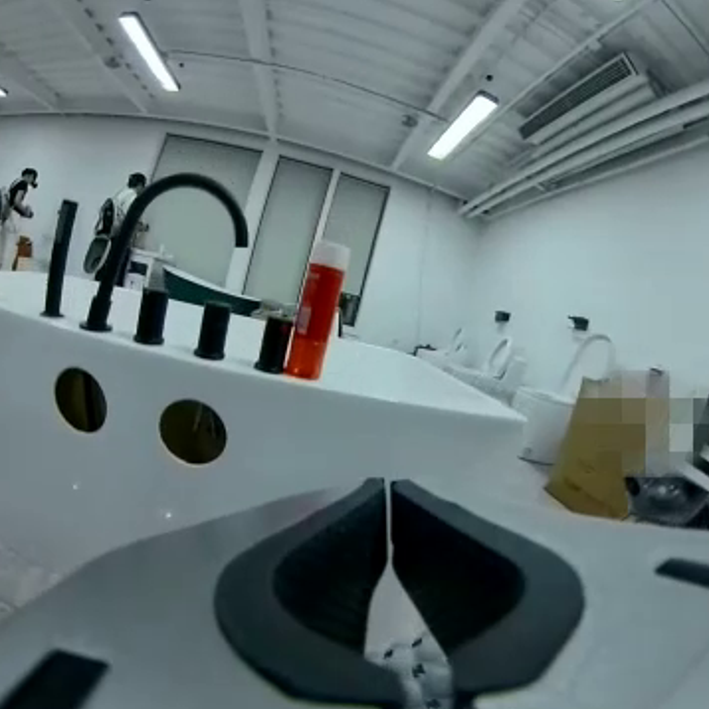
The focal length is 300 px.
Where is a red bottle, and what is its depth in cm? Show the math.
Location: (319, 309)
Edge pixels: (302, 380), (332, 244)
Size in the image = √((332 - 302)² + (380 - 244)²) = 139 px
Actual size ≈ 21.6 cm
Depth = focal length × actual size / size in the image = 300 × 21.6 / 139 = 46.6 cm
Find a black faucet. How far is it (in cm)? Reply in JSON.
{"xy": [119, 254], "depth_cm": 37.4}
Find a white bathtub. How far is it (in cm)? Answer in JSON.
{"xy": [191, 430], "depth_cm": 41.7}
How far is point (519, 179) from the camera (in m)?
2.97
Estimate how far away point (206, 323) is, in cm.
40.9
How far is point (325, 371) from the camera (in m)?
0.54
